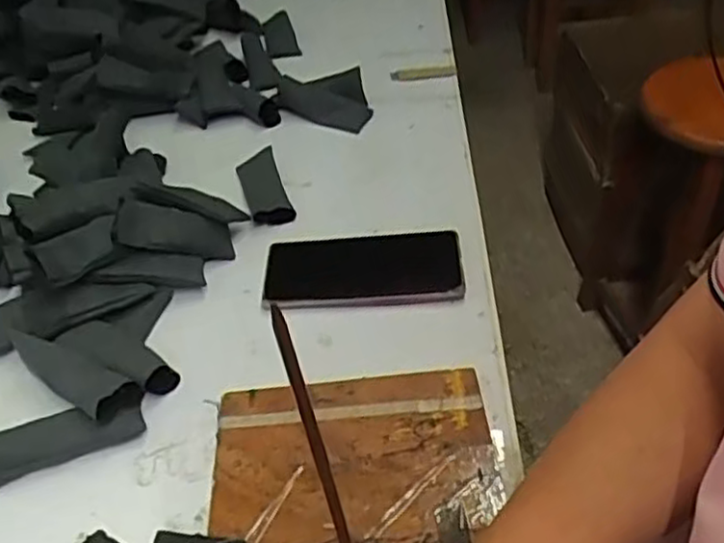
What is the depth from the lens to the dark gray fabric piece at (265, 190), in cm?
68.3
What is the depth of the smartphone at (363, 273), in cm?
59.1
